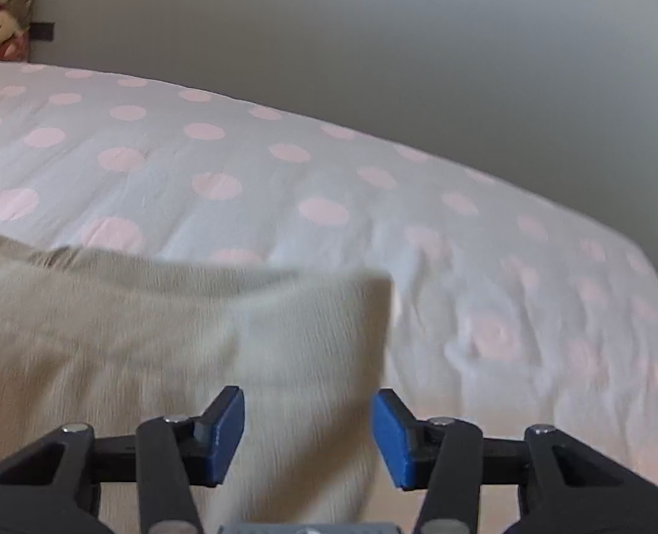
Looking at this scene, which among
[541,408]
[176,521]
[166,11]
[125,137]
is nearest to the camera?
[176,521]

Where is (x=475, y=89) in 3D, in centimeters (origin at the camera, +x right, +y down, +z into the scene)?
(51.2, -62.4, 148.1)

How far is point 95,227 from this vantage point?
0.480m

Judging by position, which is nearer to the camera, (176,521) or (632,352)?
(176,521)

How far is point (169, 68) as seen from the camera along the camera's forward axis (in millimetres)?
1570

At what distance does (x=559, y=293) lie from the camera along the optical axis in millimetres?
622

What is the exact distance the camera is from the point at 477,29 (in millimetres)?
1363

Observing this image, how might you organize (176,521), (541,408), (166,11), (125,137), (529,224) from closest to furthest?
(176,521) < (541,408) < (125,137) < (529,224) < (166,11)

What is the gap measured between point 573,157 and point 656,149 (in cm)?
38.2

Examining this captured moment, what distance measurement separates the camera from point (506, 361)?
479 mm

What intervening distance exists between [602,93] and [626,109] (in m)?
0.128

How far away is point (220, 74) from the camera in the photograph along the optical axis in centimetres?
156.6

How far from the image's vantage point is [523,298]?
585 mm

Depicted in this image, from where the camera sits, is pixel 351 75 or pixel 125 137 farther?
pixel 351 75

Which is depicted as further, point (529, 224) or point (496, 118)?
point (496, 118)

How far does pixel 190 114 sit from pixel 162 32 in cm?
100.3

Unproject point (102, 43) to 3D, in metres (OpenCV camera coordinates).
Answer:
(-0.886, -0.901, 1.526)

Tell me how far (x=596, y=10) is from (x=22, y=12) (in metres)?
2.163

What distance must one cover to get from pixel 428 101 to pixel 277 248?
121.9 centimetres

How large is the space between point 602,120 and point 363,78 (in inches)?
35.50

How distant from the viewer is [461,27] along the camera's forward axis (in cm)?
136.9

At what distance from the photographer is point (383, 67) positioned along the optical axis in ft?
4.881

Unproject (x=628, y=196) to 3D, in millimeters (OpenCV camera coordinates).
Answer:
(1218, -302, 1589)
